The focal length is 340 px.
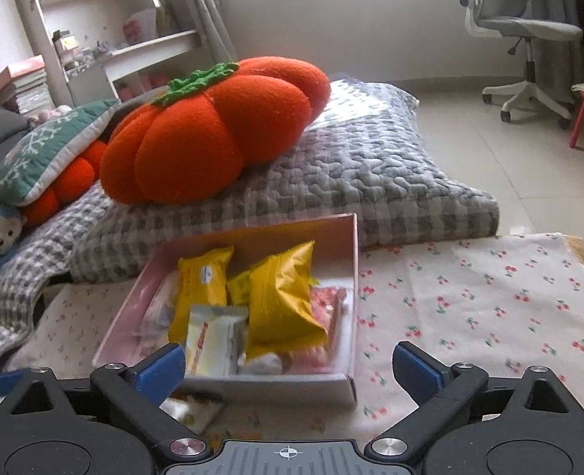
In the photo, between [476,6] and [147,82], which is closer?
[476,6]

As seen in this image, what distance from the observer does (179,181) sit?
39.0cm

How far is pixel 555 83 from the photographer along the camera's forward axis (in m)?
1.318

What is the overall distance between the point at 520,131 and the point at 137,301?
5.277 feet

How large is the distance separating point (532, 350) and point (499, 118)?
1587 mm

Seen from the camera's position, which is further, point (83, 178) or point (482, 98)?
point (482, 98)

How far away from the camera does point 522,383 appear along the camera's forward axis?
0.229 ft

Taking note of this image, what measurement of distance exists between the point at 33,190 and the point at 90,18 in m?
1.618

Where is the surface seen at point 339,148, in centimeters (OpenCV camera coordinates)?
(6.3, -12.0, 44.6)

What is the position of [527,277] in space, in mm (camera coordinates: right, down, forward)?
(235, 35, 283)

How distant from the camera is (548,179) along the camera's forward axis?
0.930 meters

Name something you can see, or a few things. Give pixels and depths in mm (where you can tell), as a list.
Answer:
- white pack (215, 341): 297 mm
- big orange pumpkin cushion (210, 129): 373 mm
- pink open box (350, 268)

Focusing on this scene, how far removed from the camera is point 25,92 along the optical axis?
0.913 meters

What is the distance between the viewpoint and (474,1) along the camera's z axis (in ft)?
3.749

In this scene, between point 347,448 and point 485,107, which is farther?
point 485,107

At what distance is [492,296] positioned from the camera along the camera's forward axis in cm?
28.1

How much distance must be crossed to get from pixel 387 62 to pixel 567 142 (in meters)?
1.194

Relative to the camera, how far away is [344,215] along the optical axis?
1.203ft
